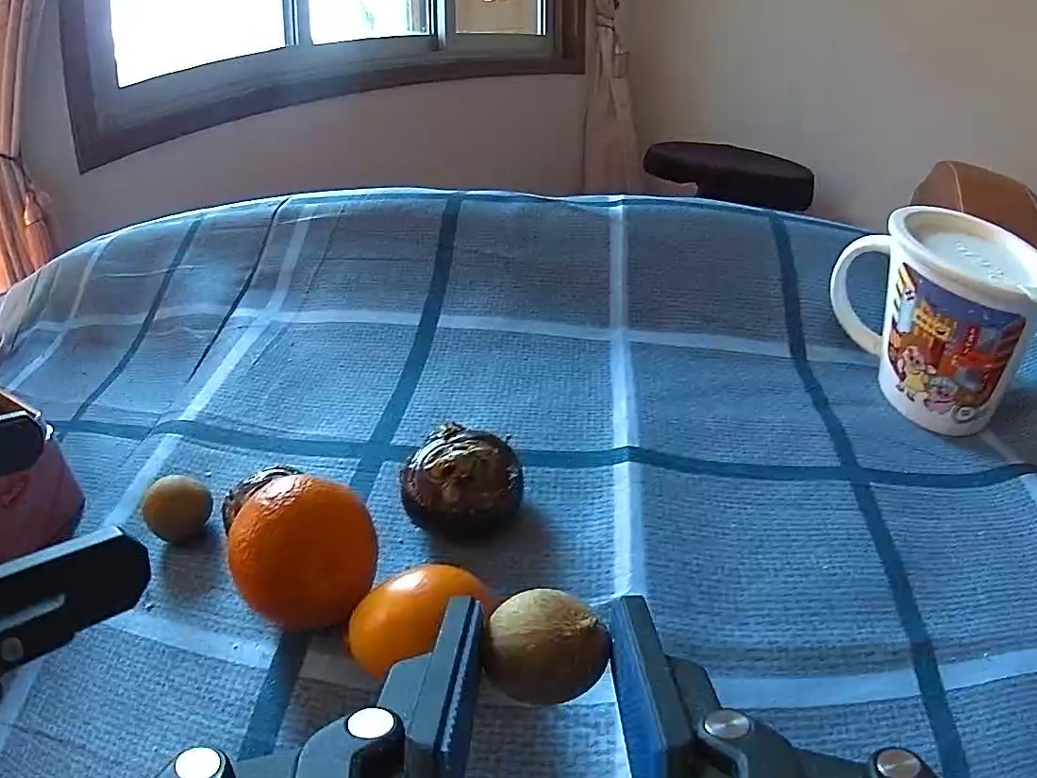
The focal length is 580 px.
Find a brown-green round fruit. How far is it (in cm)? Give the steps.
Position in the image: (547, 645)
Opposite edges: (536, 704), (557, 591)
Apparent size = √((557 - 536)² + (704 - 591)²) = 115 px
Actual size ≈ 2.4 cm
Distance from the camera = focal length · actual size / apparent size = 580 · 2.4 / 115 = 12.1 cm
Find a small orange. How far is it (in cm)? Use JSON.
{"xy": [301, 543], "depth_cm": 15.2}
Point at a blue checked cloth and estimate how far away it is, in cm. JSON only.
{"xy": [899, 594], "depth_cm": 17.8}
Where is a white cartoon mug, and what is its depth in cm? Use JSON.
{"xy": [967, 291], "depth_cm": 19.7}
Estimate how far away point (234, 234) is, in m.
0.35
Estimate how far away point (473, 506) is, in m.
0.19
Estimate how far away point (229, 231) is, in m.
0.35
